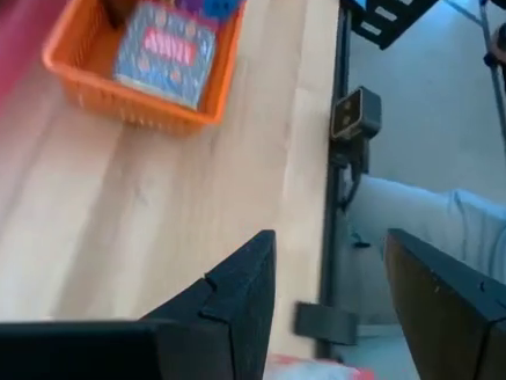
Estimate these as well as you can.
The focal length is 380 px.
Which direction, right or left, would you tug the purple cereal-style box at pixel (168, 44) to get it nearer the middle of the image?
Right

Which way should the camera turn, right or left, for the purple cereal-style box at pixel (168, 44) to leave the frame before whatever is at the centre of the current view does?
Right

